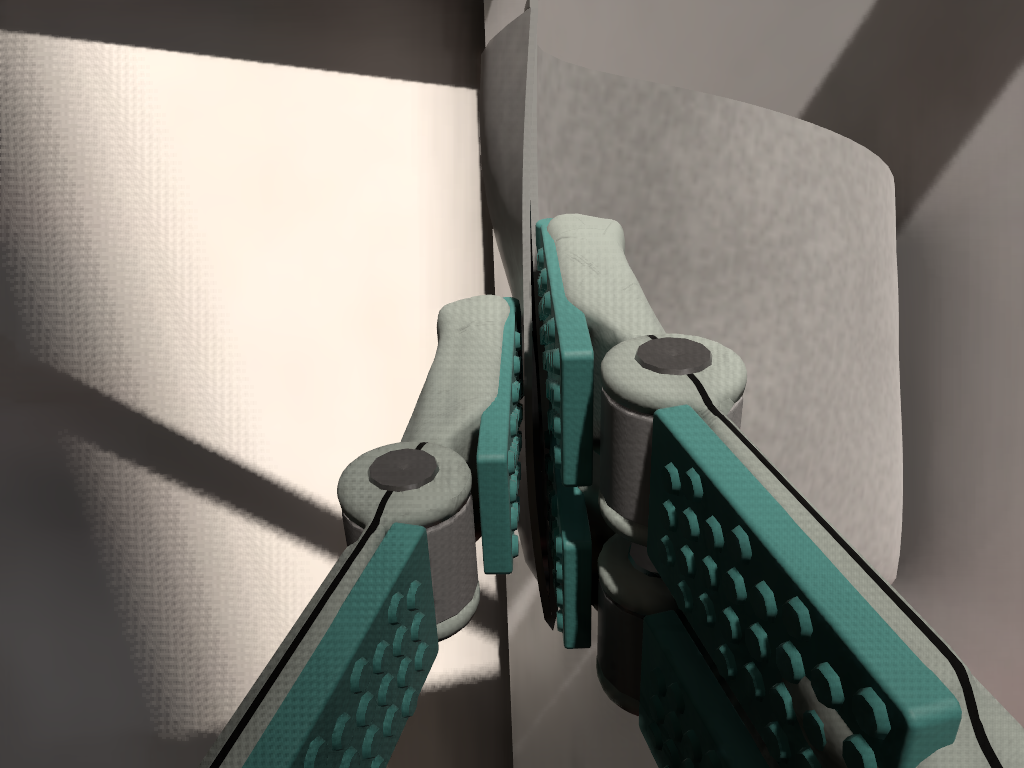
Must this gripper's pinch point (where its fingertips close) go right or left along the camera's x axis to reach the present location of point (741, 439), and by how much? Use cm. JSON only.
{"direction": "right", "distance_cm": 1.7}

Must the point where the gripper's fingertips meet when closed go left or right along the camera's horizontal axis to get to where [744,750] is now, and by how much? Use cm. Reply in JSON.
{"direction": "right", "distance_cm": 1.8}

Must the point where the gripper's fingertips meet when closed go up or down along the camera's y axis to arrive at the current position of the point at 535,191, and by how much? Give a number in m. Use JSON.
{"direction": "up", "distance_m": 0.031}

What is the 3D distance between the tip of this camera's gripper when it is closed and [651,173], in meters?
0.063

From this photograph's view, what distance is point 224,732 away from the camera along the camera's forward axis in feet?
0.233

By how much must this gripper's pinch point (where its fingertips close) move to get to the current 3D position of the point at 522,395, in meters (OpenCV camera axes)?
(-0.001, 0.001, 0.010)

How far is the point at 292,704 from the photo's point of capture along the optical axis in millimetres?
68

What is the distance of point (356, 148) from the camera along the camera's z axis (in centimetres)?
45.8

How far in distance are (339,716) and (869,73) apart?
23.4cm

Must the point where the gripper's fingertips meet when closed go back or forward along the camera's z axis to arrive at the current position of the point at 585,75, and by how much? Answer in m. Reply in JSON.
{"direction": "forward", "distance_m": 0.029}

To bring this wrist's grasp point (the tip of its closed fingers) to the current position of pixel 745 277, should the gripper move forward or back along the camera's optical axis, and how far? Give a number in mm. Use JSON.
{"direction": "forward", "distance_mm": 49}

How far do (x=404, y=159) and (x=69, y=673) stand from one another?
0.304 metres

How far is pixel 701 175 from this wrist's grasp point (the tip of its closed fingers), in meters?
0.071

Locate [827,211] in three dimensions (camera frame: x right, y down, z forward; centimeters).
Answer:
(6.9, -3.8, 18.8)

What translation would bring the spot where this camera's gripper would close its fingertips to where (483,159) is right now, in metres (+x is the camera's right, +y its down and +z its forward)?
(-0.008, -0.039, 0.015)

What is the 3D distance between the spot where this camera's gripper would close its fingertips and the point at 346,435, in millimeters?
338

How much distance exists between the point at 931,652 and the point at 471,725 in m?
0.469

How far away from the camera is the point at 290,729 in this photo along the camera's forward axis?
0.216 ft

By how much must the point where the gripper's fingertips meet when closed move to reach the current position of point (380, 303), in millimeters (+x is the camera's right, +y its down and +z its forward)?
(-74, -45, 333)

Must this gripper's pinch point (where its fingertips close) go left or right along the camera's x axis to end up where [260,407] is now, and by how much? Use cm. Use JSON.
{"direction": "left", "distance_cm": 13.1}
